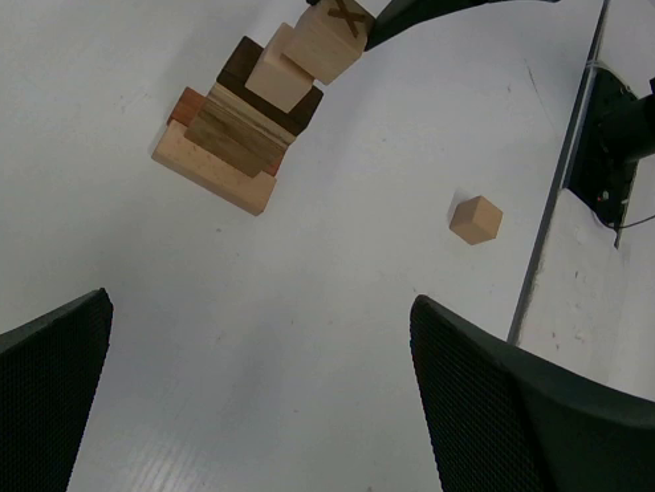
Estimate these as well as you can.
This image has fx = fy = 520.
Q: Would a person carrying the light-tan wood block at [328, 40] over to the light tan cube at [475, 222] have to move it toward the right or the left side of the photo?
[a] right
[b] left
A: [a] right
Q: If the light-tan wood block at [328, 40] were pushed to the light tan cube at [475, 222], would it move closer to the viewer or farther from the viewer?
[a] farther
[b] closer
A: [a] farther
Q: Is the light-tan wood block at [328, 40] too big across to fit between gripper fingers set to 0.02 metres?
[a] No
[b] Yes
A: [b] Yes
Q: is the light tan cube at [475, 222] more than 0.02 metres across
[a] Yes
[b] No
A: [a] Yes
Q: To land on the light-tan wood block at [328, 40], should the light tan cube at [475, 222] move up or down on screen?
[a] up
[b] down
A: [a] up
